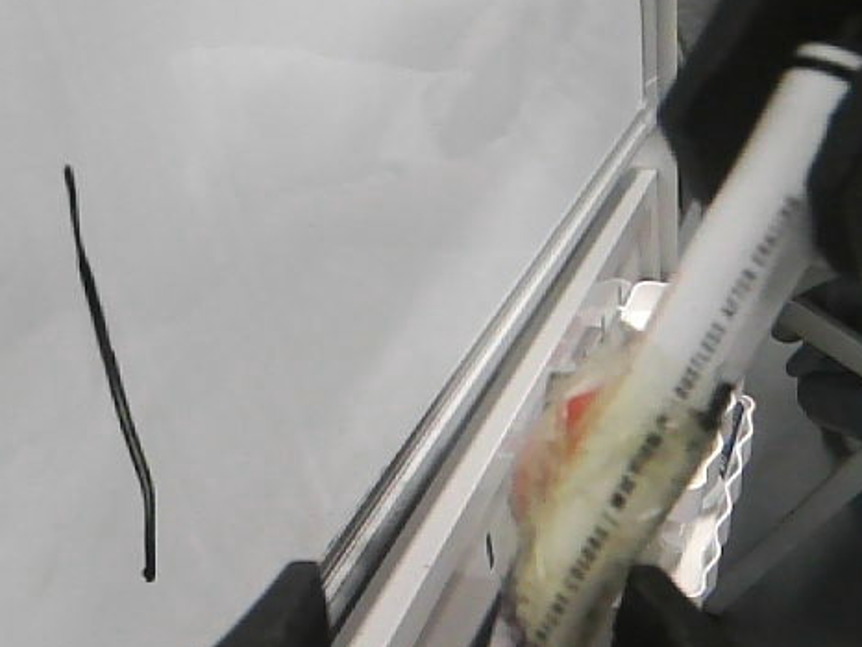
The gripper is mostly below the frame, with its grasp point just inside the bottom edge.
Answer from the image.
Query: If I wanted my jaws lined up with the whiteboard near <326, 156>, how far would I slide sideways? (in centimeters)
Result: Left 4.0 centimeters.
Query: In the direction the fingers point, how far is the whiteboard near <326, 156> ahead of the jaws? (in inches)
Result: 6.9 inches.
